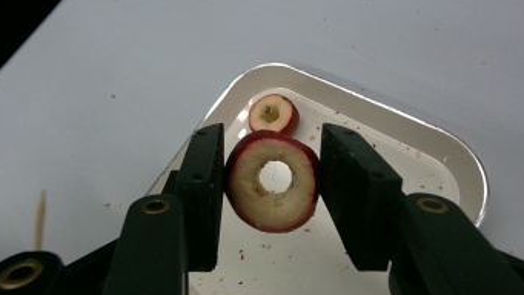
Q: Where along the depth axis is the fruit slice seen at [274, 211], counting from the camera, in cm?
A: 7.9 centimetres
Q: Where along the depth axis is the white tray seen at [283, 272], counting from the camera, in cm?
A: 17.0 centimetres
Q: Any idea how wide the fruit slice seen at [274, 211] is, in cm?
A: 2.1 centimetres
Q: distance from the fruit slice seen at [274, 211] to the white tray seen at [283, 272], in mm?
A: 106 millimetres
